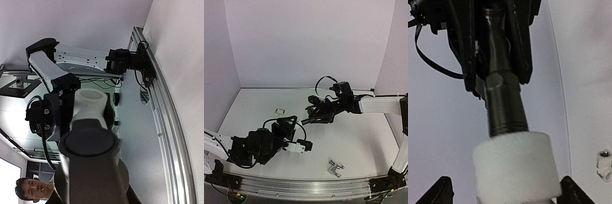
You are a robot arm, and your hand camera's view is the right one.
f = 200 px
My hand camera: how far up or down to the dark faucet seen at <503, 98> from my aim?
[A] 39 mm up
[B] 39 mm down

[A]

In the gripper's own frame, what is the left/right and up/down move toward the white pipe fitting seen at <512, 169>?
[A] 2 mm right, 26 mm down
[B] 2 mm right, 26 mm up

[B]

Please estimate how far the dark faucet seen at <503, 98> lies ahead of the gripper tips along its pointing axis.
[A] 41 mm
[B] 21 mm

[B]

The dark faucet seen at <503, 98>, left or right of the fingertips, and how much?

2 mm left

